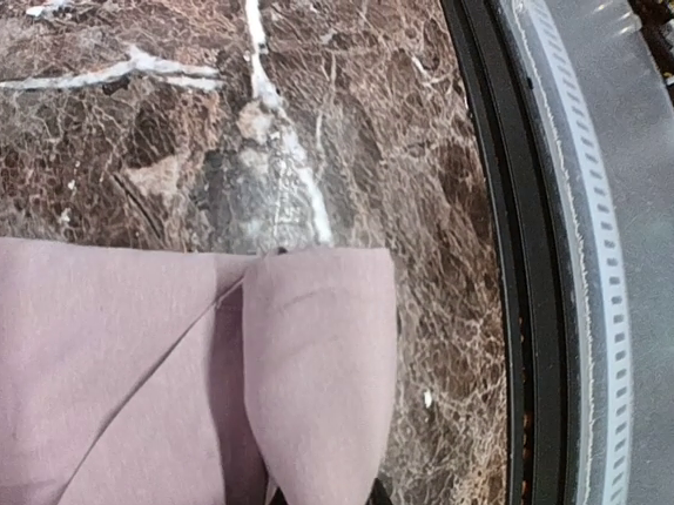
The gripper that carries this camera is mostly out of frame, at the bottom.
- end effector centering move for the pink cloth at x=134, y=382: Left: 4.6 cm, then up: 3.1 cm
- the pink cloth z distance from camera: 8.5 cm
